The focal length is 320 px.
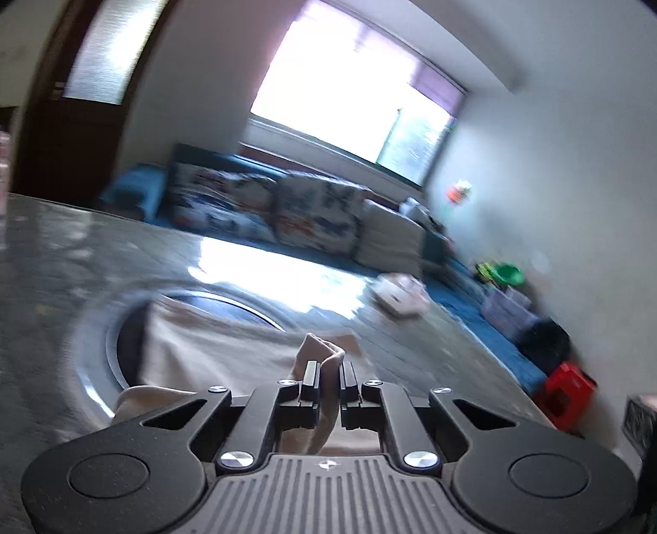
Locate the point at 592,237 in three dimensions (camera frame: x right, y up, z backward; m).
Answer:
(1.877, 0.259, -1.646)

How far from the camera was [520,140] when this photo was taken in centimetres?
231.9

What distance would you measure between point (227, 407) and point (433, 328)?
0.64 meters

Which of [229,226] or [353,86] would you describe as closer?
[229,226]

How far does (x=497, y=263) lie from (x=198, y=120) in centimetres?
244.6

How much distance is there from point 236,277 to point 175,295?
13.3cm

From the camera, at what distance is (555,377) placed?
1.46 meters

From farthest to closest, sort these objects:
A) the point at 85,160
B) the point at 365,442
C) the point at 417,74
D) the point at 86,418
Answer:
1. the point at 417,74
2. the point at 85,160
3. the point at 365,442
4. the point at 86,418

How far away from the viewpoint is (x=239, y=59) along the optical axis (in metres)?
1.62

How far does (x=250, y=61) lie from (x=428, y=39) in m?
1.75

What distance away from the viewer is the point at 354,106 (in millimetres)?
2737

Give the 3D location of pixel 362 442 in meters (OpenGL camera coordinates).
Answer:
(0.033, -0.167, -0.266)

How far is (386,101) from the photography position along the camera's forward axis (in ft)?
9.21

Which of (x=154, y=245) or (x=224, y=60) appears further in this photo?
(x=224, y=60)

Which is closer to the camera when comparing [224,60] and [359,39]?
[224,60]

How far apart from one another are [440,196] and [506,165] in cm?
84.3

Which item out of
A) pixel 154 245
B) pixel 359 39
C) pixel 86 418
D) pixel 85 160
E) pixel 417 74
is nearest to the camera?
pixel 86 418

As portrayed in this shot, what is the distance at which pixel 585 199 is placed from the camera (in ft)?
5.65

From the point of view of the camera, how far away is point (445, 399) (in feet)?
0.28

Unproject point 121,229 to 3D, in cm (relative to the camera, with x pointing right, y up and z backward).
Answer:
(-37.9, 7.7, -48.5)

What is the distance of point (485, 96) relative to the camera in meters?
2.71

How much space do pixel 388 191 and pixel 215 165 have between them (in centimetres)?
190.8

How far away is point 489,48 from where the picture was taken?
2.03m
